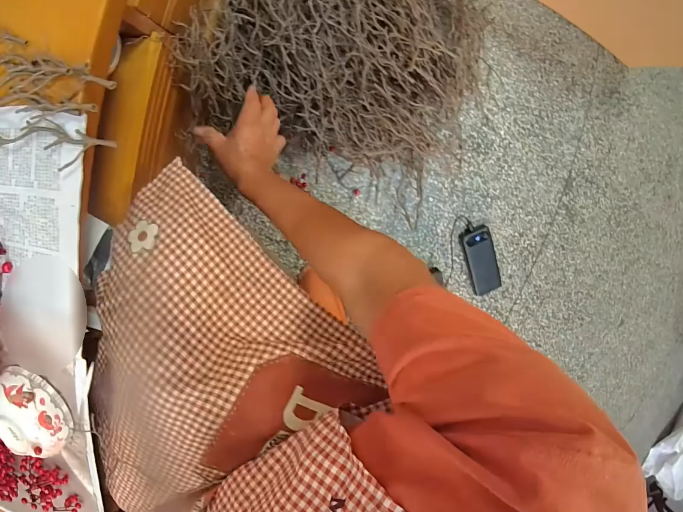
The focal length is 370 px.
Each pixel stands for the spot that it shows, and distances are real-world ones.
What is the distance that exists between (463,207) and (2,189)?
800 millimetres

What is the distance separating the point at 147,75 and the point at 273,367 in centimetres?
38.5

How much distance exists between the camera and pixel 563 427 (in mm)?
131

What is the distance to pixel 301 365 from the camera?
1.183 ft

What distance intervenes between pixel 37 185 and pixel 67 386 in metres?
0.212

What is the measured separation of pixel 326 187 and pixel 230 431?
0.528 meters

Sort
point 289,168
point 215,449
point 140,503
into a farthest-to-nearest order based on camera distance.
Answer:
point 289,168 > point 140,503 > point 215,449

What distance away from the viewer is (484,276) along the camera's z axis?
2.591 feet

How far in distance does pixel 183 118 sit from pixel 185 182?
218mm

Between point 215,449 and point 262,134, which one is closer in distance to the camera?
point 215,449

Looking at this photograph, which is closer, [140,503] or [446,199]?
[140,503]

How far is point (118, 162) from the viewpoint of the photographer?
413mm

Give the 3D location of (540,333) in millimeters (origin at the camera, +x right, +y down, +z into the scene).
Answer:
(567, 196, 912)

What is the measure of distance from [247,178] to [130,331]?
0.749ft

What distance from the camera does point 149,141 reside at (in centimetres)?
43.7

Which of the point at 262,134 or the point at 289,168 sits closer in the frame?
the point at 262,134

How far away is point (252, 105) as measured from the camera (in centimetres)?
46.6

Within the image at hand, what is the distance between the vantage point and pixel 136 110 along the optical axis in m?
0.391

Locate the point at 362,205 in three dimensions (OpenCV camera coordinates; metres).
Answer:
(0.044, -0.104, 0.759)

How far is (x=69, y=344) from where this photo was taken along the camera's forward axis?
0.874 ft

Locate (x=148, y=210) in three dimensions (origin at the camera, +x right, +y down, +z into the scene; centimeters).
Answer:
(-21.7, -5.7, 38.0)

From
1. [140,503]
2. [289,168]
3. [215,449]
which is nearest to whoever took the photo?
[215,449]

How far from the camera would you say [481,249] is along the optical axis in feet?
2.557
